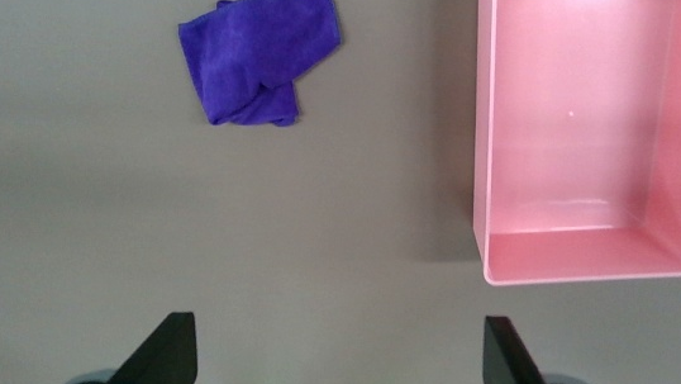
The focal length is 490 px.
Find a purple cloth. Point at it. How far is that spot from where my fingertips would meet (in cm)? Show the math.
Where the fingertips would meet: at (345, 326), depth ≈ 16.4 cm
Purple cloth: at (246, 51), depth ≈ 51.0 cm
Ahead = object depth − fingertip depth = 51.0 − 16.4 = 34.6 cm
Right of the fingertips ≈ -12.6 cm
Down from the fingertips ≈ -16.0 cm
Distance = √(ahead² + right² + down²) = √(34.6² + (-12.6)² + (-16.0)²) = 40.1 cm
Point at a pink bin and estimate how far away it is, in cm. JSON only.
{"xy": [609, 64], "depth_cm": 55.6}
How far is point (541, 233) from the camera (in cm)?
61.1
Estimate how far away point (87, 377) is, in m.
0.663
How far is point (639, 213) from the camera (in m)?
0.612
